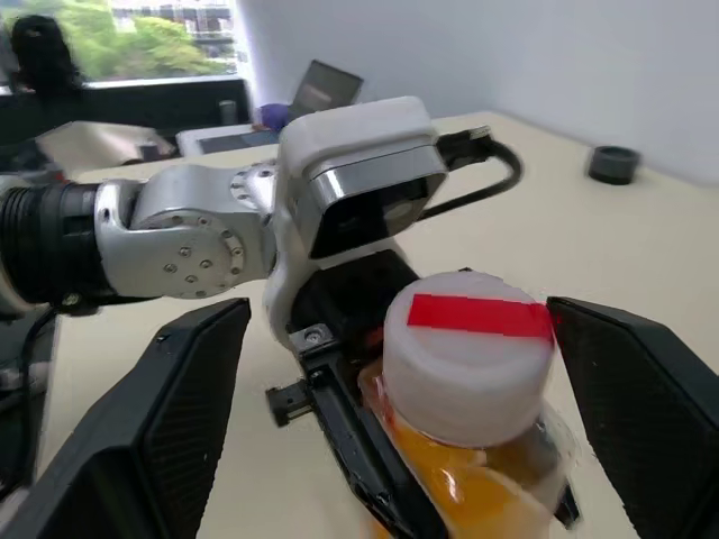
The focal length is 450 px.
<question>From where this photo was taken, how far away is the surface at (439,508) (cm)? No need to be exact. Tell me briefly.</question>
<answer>From where the picture was taken, the surface at (439,508) is about 10 cm away.</answer>
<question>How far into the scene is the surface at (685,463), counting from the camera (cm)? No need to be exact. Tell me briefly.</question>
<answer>Seen from the camera, the surface at (685,463) lies at a depth of 6 cm.</answer>
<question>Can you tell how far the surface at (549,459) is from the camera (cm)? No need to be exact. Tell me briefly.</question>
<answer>From where the picture was taken, the surface at (549,459) is about 11 cm away.</answer>
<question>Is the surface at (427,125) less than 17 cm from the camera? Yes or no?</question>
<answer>Yes</answer>
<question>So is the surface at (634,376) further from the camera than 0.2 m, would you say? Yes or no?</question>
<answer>No</answer>
